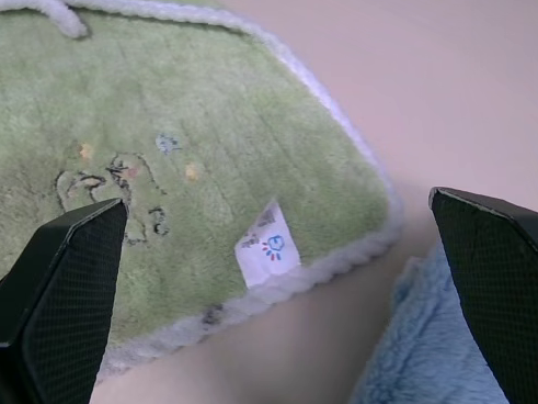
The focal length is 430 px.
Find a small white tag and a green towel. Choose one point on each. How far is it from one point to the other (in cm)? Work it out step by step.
Small white tag: pixel (266, 251), depth ~ 16.6 cm
Green towel: pixel (25, 124), depth ~ 19.4 cm
Difference in the image plane ~ 11.9 cm
Depth difference = 19.4 - 16.6 = 2.8 cm
Distance = sqrt(difference in the image plane**2 + depth difference**2) = sqrt(11.9**2 + 2.8**2) = 12.2 cm
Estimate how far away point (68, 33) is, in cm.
23.3
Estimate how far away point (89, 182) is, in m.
0.179
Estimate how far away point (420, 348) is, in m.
0.117
